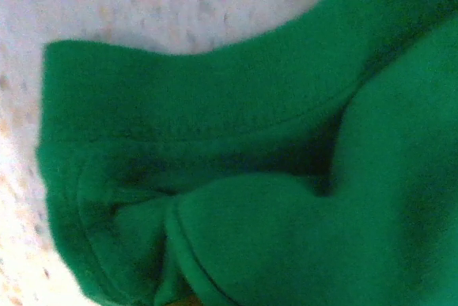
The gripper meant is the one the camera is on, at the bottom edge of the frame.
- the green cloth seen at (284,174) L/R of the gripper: Right.
